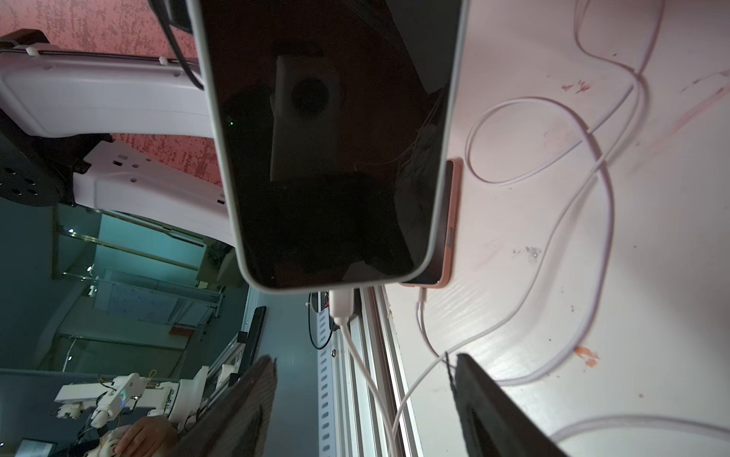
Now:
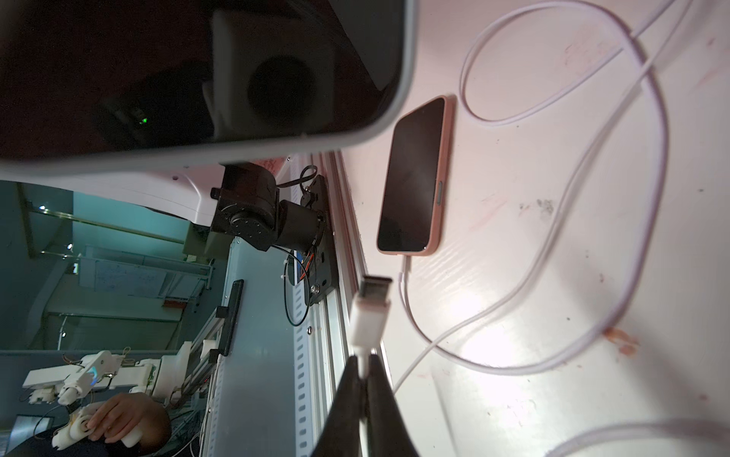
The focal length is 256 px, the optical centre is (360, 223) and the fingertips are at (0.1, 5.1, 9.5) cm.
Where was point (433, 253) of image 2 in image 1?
[445, 286]
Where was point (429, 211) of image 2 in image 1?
[442, 251]
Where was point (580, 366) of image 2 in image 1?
[558, 376]
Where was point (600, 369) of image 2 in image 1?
[573, 378]
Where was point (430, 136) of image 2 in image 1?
[443, 190]
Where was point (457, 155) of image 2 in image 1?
[464, 207]
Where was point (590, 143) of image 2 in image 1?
[563, 208]
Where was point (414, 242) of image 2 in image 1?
[430, 276]
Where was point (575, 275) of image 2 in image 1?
[554, 306]
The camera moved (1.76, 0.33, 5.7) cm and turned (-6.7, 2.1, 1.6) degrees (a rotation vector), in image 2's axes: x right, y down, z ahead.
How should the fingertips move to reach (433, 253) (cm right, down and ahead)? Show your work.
In image 1: (445, 286)
Lens distortion: small
Without the rotation = (445, 286) rotated by (6.7, -2.1, -1.6) degrees = (434, 252)
Shift in x = 434 - 433 = 1 px, too small to triangulate
Depth ≈ 22.2 cm
Right of the camera ≈ 6.4 cm
Down from the camera ≈ 2.4 cm
Offset = (right, down, depth) - fingertips = (6.4, 2.4, 22.2) - (0.1, 5.1, 9.5) = (6.3, -2.7, 12.7) cm
Between the fingers? no
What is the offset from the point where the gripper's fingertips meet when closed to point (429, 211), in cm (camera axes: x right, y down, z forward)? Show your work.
In image 1: (442, 251)
Lens distortion: small
Without the rotation = (442, 251) rotated by (6.7, -2.1, -1.6) degrees = (432, 219)
Shift in y = 219 - 211 = 8 px, too small to triangulate
Depth ≈ 22.6 cm
Right of the camera = (x - centre x) · depth / focal length = (429 - 360) · 22.6 / 256 = 6.1 cm
Down from the camera = (y - centre y) · depth / focal length = (211 - 223) · 22.6 / 256 = -1.1 cm
Offset = (right, down, depth) - fingertips = (6.1, -1.1, 22.6) - (0.1, 5.1, 9.5) = (6.0, -6.2, 13.1) cm
Between the fingers? no
